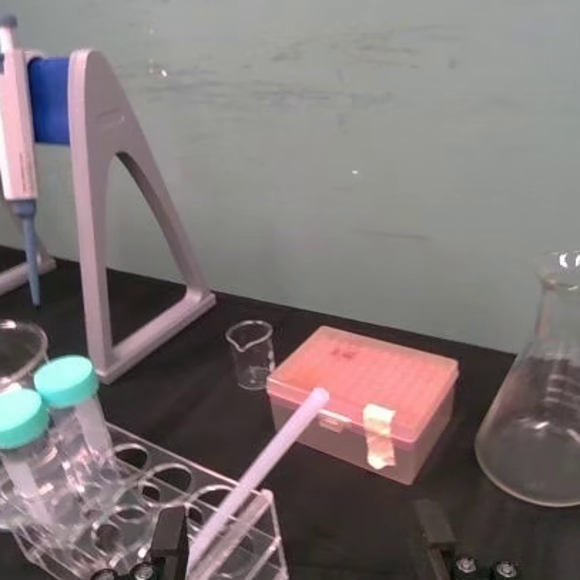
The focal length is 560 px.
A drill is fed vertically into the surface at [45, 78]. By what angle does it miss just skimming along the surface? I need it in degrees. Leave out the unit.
13
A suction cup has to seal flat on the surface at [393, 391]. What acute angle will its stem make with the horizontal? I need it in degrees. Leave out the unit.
87
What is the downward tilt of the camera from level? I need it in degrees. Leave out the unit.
28
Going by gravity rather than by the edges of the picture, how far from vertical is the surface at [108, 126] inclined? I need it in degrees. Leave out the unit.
1
